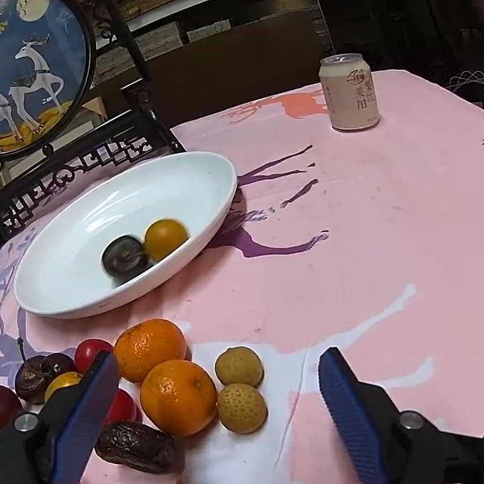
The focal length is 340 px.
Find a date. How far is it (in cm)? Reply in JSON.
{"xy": [137, 447], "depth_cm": 13.9}
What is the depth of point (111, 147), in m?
0.51
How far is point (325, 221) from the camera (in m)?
0.26
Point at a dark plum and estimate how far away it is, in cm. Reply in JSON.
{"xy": [124, 255], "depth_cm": 27.6}
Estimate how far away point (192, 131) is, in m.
0.57
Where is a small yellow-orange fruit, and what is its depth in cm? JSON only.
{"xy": [165, 237], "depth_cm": 26.9}
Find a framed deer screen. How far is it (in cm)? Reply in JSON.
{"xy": [7, 68], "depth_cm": 37.5}
